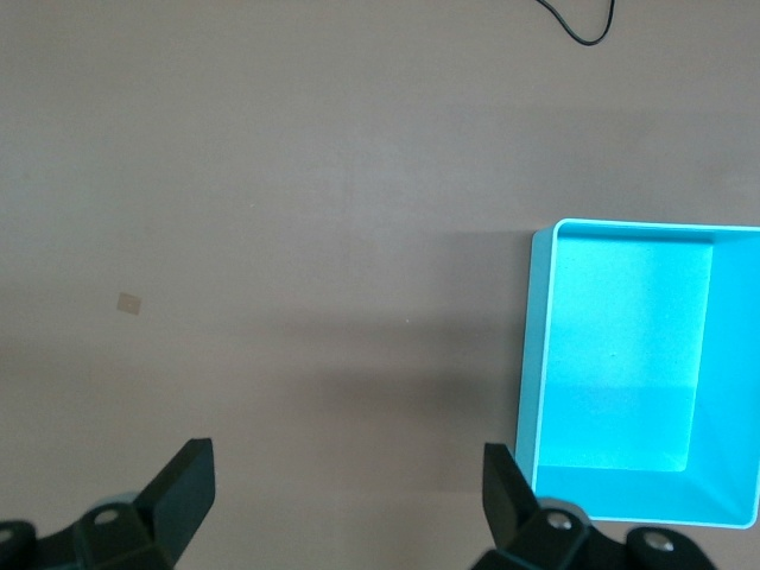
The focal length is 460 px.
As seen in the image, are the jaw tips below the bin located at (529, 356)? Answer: yes
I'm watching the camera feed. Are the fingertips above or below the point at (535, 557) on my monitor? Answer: above
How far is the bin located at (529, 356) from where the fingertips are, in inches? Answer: 16.7 inches
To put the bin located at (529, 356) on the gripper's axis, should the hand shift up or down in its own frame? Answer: down
